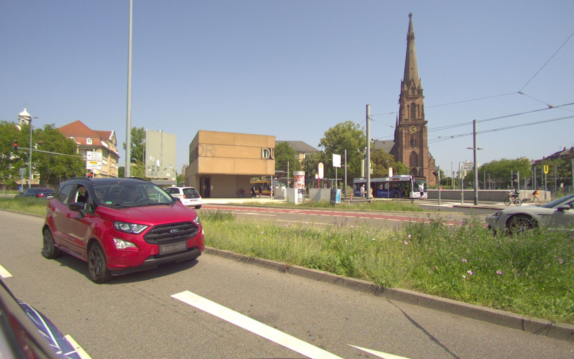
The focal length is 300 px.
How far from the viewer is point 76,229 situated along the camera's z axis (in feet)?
16.0

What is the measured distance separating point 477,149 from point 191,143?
33.6m

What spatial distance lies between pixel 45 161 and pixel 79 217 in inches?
3789

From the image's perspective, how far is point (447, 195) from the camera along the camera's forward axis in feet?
139

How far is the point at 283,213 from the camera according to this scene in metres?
17.0

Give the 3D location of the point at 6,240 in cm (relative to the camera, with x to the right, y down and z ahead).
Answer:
(-762, 166, 823)

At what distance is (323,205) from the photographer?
63.8ft

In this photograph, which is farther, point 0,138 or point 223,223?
point 0,138

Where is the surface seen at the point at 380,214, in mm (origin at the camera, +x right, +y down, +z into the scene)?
(5267, 1866, 16002)

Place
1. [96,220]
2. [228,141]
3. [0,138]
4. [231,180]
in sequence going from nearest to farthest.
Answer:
[96,220], [228,141], [231,180], [0,138]

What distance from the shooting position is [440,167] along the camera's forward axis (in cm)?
2719

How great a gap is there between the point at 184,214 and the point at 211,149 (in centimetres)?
2954

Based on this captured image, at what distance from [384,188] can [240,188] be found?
19094 mm

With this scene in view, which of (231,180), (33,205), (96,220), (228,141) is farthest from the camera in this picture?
(231,180)

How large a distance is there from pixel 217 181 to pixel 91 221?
33.0 m

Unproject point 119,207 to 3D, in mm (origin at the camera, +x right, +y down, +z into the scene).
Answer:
(-2882, 499, 5272)

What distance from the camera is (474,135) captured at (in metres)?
25.5

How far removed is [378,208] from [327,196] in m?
3.81

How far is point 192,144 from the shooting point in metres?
39.1

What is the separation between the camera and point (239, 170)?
3489cm

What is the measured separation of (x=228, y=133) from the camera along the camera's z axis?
3452 cm

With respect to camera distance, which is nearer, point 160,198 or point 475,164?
point 160,198

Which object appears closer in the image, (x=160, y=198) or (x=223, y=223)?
(x=160, y=198)
